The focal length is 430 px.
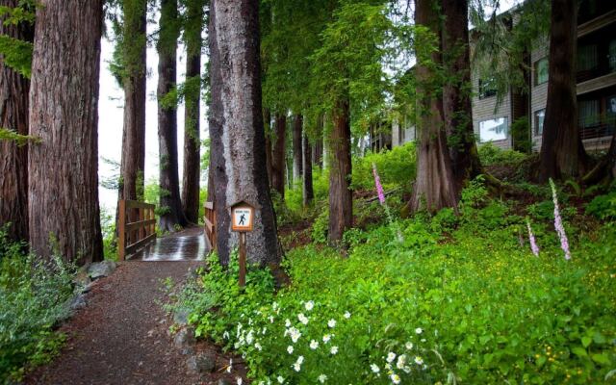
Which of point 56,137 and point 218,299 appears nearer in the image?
point 218,299

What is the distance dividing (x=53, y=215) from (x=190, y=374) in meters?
4.12

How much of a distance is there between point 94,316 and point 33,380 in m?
1.40

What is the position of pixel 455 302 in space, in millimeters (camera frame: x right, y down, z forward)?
(1313, 979, 3861)

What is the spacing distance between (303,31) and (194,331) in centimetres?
615

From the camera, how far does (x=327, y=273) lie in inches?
230

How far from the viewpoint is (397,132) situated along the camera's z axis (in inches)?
1443

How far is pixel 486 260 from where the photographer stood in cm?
619

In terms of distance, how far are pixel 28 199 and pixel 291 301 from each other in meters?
5.14

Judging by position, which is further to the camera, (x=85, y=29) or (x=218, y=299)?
(x=85, y=29)

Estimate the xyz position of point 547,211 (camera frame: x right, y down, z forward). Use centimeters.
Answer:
(498, 39, 905)

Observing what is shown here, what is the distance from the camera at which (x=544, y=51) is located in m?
22.3

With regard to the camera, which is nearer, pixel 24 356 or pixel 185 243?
pixel 24 356

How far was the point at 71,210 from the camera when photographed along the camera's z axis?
22.4 feet

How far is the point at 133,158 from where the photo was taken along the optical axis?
12.9 metres

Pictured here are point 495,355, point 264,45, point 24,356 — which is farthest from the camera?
point 264,45

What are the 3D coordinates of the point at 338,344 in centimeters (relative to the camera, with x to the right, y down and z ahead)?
(24, 119, 341)

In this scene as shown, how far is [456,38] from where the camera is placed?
10.8 metres

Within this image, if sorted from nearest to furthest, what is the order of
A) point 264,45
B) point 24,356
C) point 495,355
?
1. point 495,355
2. point 24,356
3. point 264,45

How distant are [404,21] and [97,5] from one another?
5273 mm

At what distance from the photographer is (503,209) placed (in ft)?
30.4

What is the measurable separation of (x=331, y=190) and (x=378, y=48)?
3398mm

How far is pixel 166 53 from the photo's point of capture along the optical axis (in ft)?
37.3
